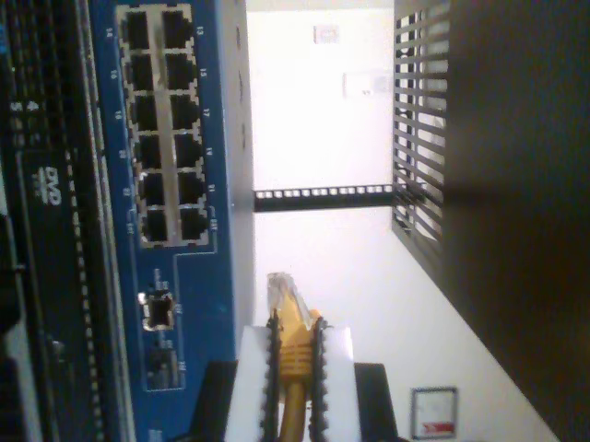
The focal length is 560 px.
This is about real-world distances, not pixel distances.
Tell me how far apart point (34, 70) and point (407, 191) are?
43.5cm

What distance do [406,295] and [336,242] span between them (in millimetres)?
473

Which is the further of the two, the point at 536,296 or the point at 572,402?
the point at 536,296

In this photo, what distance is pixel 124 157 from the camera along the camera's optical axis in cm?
20.7

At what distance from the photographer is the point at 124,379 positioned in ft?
0.73

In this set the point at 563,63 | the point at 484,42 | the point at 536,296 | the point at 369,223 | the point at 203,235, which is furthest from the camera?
the point at 369,223

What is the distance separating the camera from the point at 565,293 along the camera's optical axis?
0.26 m

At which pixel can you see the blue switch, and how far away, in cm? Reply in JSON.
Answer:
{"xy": [225, 139], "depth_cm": 21.0}

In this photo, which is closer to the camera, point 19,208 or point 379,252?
point 19,208

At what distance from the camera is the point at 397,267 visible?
274.9 centimetres

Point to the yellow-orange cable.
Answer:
(292, 405)

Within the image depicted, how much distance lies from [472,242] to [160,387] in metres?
0.24

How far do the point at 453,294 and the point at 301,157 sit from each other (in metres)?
1.92

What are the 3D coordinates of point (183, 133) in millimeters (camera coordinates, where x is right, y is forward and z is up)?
(-44, 208, 32)

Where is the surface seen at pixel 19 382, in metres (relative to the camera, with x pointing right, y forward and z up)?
(-0.105, 0.211, -0.061)

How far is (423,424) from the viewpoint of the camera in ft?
10.25

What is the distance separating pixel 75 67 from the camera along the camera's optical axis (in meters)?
0.19

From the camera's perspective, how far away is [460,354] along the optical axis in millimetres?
3004

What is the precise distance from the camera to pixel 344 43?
7.224ft
